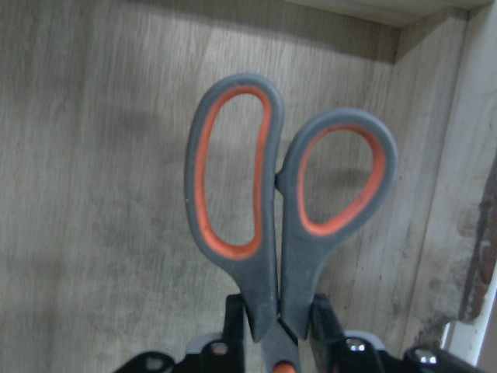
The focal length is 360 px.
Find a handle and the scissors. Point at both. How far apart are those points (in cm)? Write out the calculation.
Handle: at (249, 262), depth ≈ 14.0 cm
Scissors: at (278, 318), depth ≈ 14.8 cm
Difference in the image plane ≈ 2.7 cm
Depth difference = 14.8 - 14.0 = 0.8 cm
Distance = √(difference in the image plane² + depth difference²) = √(2.7² + 0.8²) = 2.8 cm
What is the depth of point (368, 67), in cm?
18.8
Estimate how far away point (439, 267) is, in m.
0.158
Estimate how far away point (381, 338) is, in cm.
18.1
